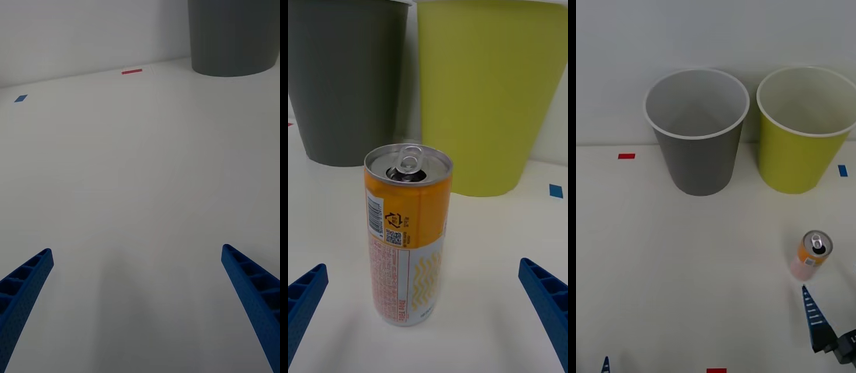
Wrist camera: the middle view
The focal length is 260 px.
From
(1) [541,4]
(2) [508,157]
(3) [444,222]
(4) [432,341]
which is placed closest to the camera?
(3) [444,222]

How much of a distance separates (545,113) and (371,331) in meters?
0.32

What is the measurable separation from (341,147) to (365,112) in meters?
0.07

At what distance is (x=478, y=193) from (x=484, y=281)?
0.15m

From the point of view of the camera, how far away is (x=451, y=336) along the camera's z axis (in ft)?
0.65

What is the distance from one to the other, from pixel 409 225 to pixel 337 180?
0.894ft

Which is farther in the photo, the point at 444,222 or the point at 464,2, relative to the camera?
the point at 464,2

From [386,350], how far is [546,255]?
7.52 inches

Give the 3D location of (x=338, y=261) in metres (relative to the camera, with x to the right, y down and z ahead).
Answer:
(-0.087, 0.073, 0.251)

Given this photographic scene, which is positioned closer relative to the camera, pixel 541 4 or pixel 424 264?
pixel 424 264

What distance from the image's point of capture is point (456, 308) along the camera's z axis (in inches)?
8.57

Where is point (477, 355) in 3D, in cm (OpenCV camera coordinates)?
(3.6, 12.3, 18.6)

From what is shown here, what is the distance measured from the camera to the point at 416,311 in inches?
7.46

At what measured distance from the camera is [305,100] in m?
0.36

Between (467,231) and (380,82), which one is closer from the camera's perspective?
(467,231)

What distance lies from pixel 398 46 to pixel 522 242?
1.024ft

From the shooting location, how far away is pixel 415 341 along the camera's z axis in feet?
0.62

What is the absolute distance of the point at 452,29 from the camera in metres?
0.27

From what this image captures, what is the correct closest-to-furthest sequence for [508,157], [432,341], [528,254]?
1. [432,341]
2. [528,254]
3. [508,157]

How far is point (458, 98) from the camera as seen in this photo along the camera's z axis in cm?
30.4

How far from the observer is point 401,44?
38.5 cm

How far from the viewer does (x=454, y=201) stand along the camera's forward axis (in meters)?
0.36

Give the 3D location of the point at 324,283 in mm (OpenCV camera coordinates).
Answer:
(-57, 53, 139)
